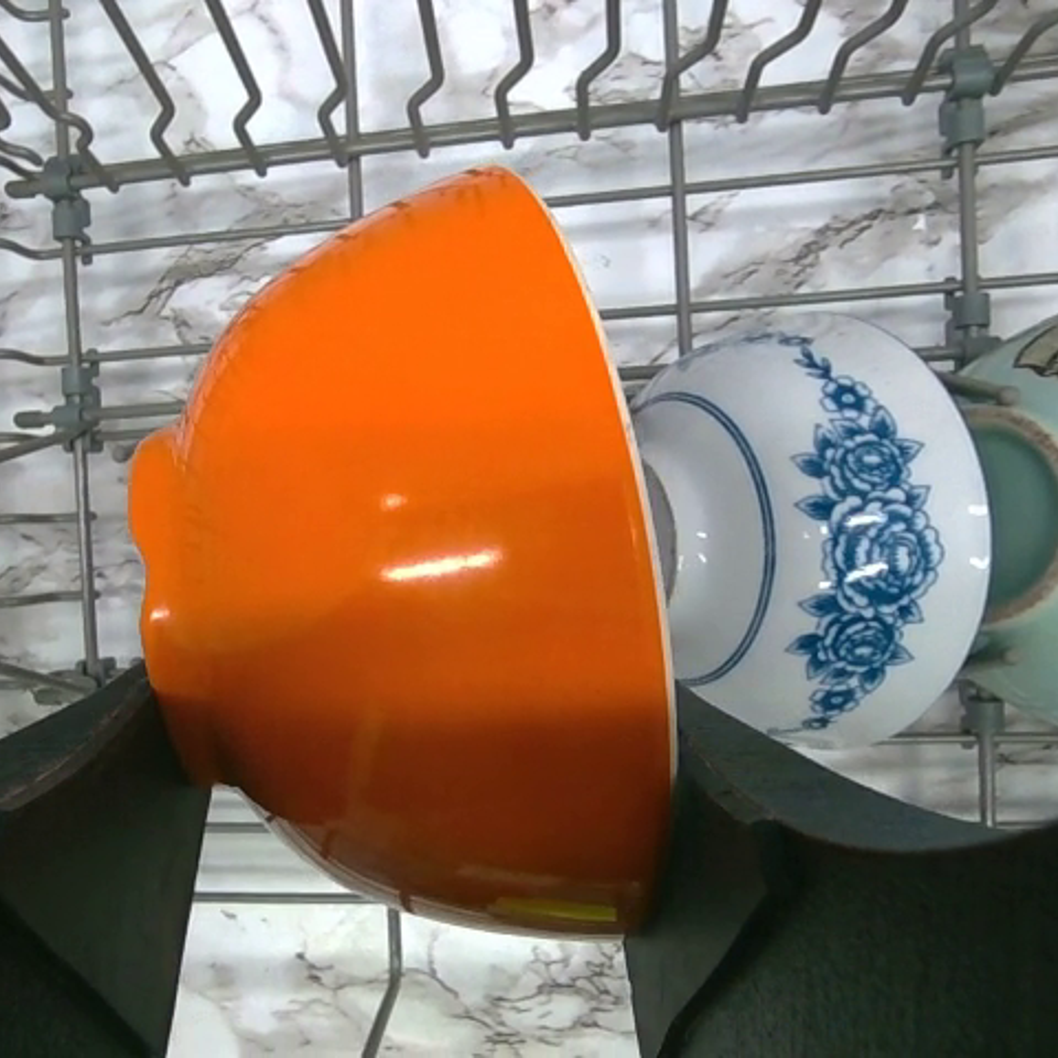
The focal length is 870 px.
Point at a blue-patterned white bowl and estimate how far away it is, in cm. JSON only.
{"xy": [805, 446], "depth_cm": 18.9}
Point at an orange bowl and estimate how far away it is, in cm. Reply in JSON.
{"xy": [404, 616], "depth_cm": 9.6}
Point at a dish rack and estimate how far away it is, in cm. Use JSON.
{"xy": [962, 56], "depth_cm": 29.0}
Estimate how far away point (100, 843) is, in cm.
9.3
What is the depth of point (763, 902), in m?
0.07
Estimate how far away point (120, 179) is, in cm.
31.1
